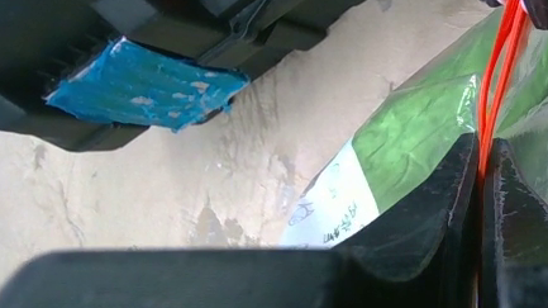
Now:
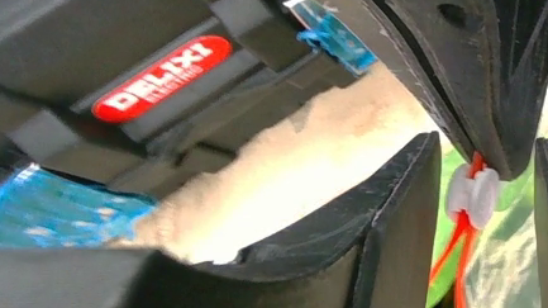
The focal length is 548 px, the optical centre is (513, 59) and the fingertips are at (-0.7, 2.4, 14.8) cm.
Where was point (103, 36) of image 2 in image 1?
out of view
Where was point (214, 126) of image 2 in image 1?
[293, 2]
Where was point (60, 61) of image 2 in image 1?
out of view
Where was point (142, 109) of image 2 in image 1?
out of view
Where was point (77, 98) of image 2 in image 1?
out of view
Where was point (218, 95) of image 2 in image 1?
out of view
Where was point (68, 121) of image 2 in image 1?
out of view
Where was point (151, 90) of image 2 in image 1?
out of view
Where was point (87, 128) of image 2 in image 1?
[164, 2]
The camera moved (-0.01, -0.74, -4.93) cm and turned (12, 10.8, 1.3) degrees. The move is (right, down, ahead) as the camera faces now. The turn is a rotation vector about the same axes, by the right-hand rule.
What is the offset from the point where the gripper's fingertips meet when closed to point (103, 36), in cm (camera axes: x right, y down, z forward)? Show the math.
Match in image 1: out of view, so can't triangulate
Depth ≈ 26.7 cm
Right of the camera ≈ -20.3 cm
Down from the camera ≈ -1.1 cm
From the fingertips = (right, down, depth) - fingertips = (-20.3, -1.1, 26.7) - (-0.7, 2.4, 14.8) = (-19.6, -3.5, 11.9) cm
Between the fingers? no
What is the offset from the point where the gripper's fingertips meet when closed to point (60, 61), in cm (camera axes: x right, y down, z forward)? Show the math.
Match in image 1: out of view, so can't triangulate
Depth ≈ 26.4 cm
Right of the camera ≈ -22.2 cm
Down from the camera ≈ 0.1 cm
From the fingertips = (right, down, depth) - fingertips = (-22.2, 0.1, 26.4) - (-0.7, 2.4, 14.8) = (-21.5, -2.3, 11.6) cm
Between the fingers? no
